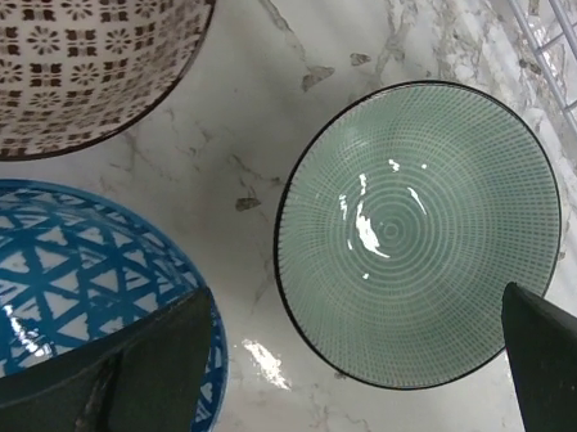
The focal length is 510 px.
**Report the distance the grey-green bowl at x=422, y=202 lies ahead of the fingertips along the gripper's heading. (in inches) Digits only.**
2.9

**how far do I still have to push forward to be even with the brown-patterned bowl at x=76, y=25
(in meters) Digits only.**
0.089

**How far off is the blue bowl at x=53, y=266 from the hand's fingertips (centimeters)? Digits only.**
12.0

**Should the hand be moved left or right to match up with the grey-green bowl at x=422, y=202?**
right

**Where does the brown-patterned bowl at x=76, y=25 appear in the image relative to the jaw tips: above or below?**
above

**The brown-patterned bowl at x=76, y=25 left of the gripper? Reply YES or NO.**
YES

